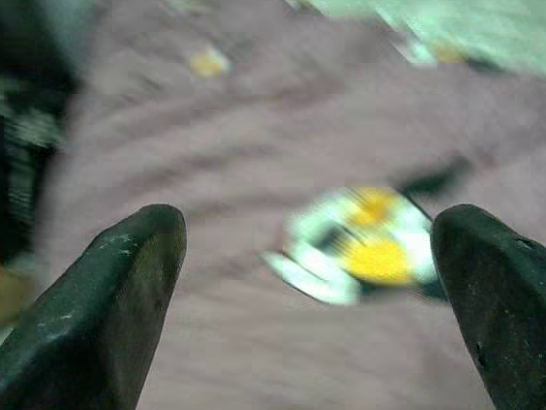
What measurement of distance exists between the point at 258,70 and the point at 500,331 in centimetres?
43.1

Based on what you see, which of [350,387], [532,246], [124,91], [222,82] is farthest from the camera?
[124,91]

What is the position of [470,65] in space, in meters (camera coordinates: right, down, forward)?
(0.182, -0.129, 0.356)

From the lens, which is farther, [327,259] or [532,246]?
[327,259]

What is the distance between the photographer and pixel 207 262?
0.240 m

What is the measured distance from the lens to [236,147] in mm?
337

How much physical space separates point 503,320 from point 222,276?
0.175 m

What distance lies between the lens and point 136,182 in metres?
0.335

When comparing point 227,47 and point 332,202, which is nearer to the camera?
point 332,202

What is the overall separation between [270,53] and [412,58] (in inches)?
6.96

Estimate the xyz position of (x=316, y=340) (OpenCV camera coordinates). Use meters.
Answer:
(0.020, 0.062, 0.180)

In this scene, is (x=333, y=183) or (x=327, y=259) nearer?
(x=327, y=259)

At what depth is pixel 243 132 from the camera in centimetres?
35.5

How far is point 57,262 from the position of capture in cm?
29.5

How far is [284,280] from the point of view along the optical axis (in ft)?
0.710

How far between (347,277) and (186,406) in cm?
9.8

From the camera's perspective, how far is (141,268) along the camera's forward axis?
0.243 ft

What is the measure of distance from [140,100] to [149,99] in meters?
0.014

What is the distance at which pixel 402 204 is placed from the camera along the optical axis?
23.7 centimetres

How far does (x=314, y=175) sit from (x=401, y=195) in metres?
0.064

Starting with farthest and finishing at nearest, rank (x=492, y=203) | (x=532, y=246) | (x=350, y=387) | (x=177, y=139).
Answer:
(x=177, y=139), (x=492, y=203), (x=350, y=387), (x=532, y=246)

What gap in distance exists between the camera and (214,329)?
200mm

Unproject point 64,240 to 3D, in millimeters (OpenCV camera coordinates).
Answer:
(-163, 28, 312)
